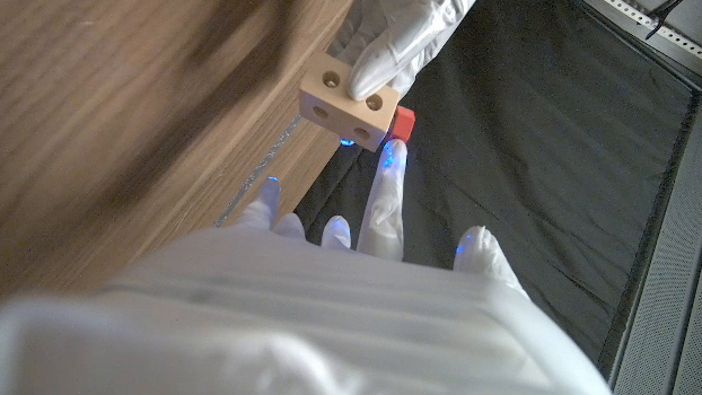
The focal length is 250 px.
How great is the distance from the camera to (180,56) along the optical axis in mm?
180

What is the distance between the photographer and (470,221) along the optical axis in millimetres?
630

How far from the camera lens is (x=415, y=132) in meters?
0.68

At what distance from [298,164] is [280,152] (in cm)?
8.8

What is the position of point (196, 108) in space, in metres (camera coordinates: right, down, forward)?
(-0.129, -0.068, 0.215)

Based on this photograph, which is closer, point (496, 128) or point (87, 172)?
point (87, 172)

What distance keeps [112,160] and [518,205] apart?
76.6 cm

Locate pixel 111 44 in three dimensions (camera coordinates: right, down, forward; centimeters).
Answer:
(-13.2, -7.7, 14.4)

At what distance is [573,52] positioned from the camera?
77.7cm

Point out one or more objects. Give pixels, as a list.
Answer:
- block [341, 102]

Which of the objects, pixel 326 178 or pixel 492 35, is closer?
pixel 326 178

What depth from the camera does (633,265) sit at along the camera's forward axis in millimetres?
637

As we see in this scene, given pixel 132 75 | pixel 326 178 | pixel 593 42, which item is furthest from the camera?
pixel 593 42

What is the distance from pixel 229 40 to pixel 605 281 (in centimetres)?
90.3

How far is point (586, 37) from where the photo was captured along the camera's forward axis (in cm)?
79.3

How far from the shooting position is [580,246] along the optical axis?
0.64 m

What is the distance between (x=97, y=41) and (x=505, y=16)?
99.0 centimetres

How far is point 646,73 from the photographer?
0.78 m
